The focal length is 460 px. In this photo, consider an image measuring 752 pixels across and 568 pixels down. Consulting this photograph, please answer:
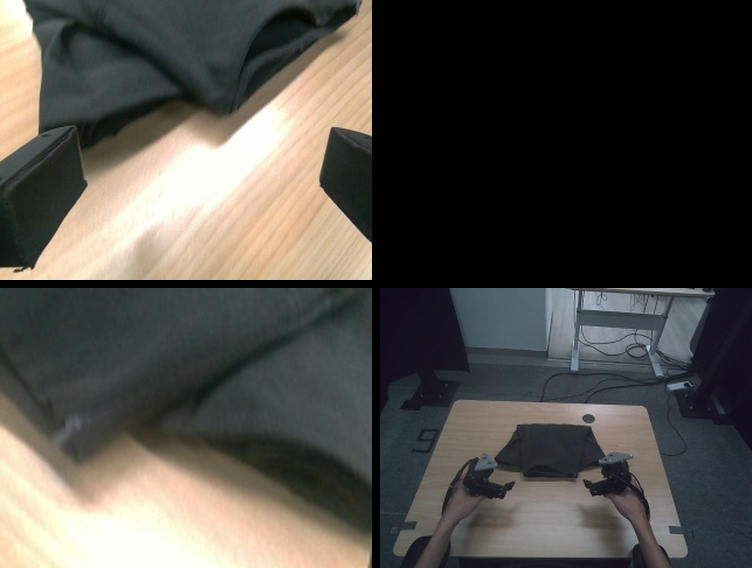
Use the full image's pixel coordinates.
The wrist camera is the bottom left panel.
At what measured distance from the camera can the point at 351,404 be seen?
0.670 ft

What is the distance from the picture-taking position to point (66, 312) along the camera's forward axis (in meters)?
0.19

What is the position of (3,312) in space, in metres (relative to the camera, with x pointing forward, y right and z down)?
(0.181, -0.074, -0.047)

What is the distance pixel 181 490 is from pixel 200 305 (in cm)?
8.0

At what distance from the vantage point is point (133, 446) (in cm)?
20.0

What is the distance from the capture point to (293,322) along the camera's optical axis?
0.21 m

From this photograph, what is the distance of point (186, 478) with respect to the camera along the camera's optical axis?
0.20 m

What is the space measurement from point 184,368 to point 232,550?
0.07 metres

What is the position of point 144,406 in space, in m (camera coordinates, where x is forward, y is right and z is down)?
(0.187, -0.018, -0.008)

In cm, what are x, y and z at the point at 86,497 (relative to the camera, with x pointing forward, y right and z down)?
(18.3, -4.1, 2.8)

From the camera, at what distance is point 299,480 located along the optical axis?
20.0cm

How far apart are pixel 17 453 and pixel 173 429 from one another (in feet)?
0.22

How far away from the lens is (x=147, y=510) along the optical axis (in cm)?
18.4

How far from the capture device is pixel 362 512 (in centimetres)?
19.4

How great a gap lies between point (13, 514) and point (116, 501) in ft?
0.14

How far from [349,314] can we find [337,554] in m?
0.11

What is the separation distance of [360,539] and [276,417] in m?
0.06

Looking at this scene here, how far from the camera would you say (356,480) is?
0.621 feet
